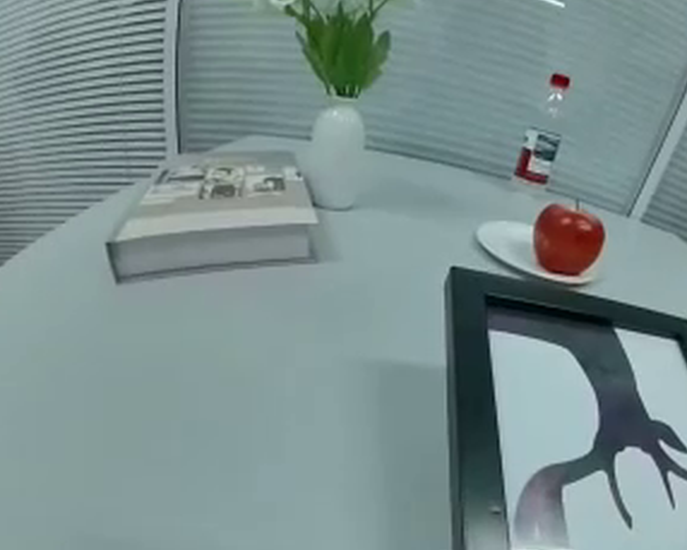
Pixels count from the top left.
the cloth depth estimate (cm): Cloth not visible
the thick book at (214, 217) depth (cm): 33.6
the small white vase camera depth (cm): 43.4
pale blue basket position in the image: Not in this picture
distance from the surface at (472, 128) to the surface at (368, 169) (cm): 26.1
